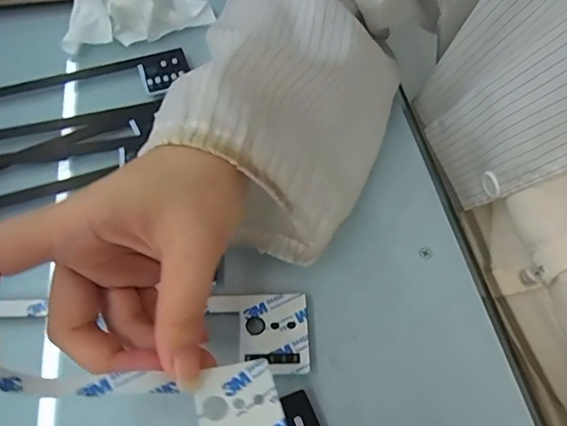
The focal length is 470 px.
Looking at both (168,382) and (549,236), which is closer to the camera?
(168,382)

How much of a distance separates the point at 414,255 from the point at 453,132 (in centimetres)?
9.0

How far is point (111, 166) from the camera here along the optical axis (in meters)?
0.313

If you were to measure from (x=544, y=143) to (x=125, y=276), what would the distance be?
0.722ft

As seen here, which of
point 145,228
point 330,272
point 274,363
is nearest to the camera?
point 145,228

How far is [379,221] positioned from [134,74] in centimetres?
21.6

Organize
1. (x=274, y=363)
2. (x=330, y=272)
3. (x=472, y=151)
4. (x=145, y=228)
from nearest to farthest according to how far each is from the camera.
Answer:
(x=145, y=228), (x=274, y=363), (x=330, y=272), (x=472, y=151)

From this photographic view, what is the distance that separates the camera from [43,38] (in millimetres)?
432

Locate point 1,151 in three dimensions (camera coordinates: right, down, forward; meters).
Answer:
(-0.190, -0.040, 0.318)

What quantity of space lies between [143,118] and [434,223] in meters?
0.210

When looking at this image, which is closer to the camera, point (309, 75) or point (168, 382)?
point (168, 382)

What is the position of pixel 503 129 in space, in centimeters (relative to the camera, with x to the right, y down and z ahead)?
(12.2, -4.5, 27.2)

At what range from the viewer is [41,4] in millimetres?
413

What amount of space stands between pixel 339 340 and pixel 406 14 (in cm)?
22.2

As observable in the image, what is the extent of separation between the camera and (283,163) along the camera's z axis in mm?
222

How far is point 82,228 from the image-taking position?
0.182 metres

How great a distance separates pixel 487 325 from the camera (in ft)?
0.835

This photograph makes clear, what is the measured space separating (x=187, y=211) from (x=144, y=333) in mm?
63

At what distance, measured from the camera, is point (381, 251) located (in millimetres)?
285

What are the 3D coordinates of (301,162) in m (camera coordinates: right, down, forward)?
(0.009, -0.023, 0.233)

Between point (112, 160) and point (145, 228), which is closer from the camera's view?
point (145, 228)

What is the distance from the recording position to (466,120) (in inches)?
11.82

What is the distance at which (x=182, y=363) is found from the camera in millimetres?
191
